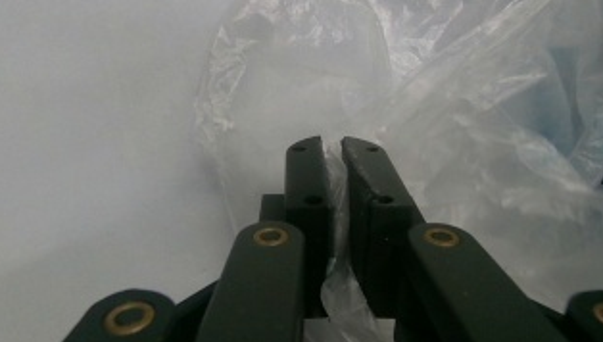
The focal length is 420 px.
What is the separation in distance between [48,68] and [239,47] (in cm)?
5.7

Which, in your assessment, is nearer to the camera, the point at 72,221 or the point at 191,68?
the point at 72,221

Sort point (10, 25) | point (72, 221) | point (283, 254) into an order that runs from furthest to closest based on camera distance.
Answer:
point (10, 25)
point (72, 221)
point (283, 254)

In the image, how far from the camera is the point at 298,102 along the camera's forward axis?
0.113m

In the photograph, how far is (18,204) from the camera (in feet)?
0.338

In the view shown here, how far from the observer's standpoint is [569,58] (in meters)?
0.133

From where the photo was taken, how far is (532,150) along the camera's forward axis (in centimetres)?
11.9

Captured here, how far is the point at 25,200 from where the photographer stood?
0.340ft

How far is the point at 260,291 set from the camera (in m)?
0.061

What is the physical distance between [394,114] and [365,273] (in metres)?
0.052

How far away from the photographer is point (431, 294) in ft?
0.205

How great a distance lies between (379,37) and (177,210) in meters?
0.077

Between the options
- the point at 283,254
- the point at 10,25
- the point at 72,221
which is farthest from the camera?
the point at 10,25

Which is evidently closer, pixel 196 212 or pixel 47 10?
pixel 196 212

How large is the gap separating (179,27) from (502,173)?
0.353 feet

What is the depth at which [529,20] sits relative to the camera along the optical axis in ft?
0.447

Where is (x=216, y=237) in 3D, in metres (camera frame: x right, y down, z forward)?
(-0.022, 0.017, 0.108)

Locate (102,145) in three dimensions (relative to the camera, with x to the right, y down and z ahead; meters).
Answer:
(-0.054, -0.007, 0.113)

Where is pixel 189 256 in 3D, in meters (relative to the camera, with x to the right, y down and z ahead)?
(-0.028, 0.021, 0.104)

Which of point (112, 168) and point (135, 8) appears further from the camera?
point (135, 8)

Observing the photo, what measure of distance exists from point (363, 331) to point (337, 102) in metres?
0.060

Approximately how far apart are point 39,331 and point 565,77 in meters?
0.162

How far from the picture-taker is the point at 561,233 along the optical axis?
0.109m
